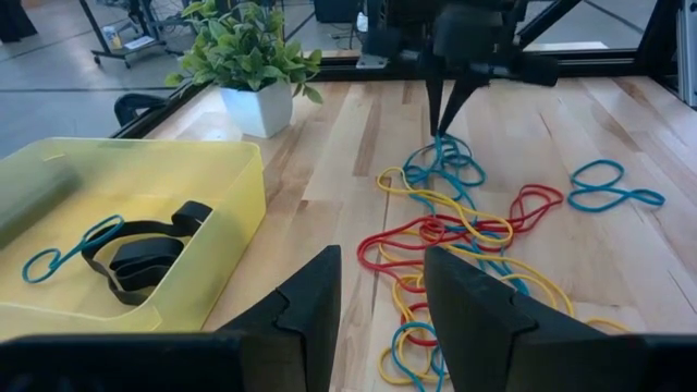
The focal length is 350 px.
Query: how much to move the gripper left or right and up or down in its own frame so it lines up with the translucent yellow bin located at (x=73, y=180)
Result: Left 31.6 cm, down 5.6 cm.
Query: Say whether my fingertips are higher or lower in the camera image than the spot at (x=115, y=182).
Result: Lower.
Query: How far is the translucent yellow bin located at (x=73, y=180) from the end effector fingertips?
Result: Around 41.9 cm.
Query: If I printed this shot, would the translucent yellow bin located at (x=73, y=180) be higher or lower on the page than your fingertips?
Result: Higher.
